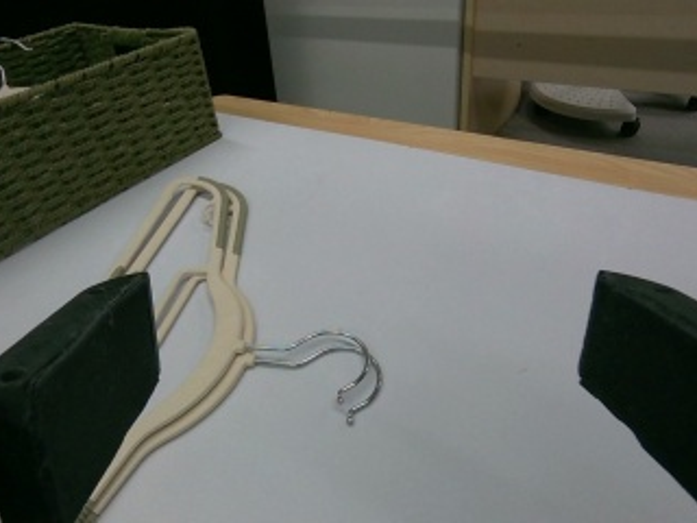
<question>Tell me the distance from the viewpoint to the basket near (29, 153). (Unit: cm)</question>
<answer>Estimated at 39.1 centimeters.</answer>
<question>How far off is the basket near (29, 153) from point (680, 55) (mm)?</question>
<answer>1383 millimeters</answer>
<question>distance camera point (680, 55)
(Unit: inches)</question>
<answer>46.0 inches, roughly.</answer>
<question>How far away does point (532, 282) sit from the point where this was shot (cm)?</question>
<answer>Around 31.9 centimeters.</answer>
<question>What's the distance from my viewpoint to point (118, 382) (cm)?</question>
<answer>Roughly 7.6 centimeters.</answer>
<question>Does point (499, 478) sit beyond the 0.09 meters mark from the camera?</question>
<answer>Yes</answer>
